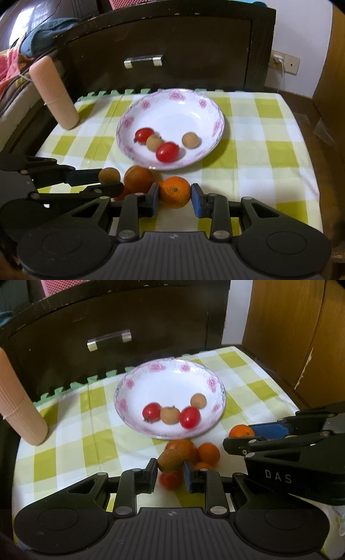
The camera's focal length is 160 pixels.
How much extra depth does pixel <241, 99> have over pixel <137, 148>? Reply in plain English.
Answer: That's about 4.7 cm.
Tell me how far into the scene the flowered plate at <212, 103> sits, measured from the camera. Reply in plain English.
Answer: Close to 27.8 cm.
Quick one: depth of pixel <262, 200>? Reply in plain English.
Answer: Approximately 19.6 cm.
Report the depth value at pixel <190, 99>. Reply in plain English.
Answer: About 30.9 cm from the camera.
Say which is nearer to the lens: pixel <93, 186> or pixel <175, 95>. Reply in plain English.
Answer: The closer one is pixel <93, 186>.
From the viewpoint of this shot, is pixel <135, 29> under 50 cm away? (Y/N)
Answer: Y
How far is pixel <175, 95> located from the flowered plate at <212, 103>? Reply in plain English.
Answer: The distance is about 8.3 cm.
